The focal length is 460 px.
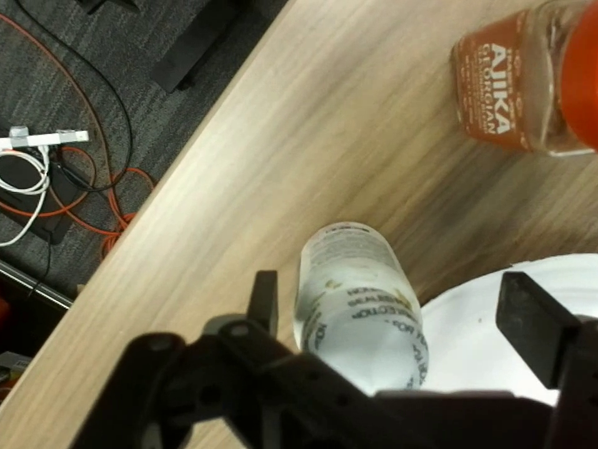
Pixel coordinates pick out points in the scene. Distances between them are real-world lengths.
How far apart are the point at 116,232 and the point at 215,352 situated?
1318 millimetres

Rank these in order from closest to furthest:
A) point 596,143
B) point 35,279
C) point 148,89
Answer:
point 596,143, point 148,89, point 35,279

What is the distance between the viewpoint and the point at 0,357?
1252 millimetres

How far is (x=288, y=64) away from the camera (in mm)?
197

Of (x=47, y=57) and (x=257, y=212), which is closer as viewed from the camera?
(x=257, y=212)

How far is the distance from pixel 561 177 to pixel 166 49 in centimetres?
116.6

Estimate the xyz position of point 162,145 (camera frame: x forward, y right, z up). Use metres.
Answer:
(1.254, -0.371, 0.215)

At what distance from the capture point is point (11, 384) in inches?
48.01

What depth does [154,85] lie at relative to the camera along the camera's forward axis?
1214 millimetres

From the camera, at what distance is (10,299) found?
1.309 metres

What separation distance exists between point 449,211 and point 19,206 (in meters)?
1.415

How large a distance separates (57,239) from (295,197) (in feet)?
4.386

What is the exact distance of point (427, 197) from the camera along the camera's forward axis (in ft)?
0.688

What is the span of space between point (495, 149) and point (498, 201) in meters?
0.024

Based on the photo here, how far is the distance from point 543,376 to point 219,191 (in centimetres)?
14.8

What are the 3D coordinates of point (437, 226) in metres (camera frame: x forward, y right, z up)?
(0.213, 0.064, -0.001)

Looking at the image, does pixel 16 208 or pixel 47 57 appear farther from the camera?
pixel 16 208

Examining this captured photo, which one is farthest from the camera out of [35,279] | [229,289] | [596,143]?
[35,279]

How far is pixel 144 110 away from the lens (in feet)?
4.044

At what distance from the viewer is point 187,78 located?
1.202m

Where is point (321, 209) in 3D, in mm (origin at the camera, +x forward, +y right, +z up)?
(214, 10, 7)

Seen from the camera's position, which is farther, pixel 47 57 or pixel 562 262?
pixel 47 57

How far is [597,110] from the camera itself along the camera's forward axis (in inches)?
3.85
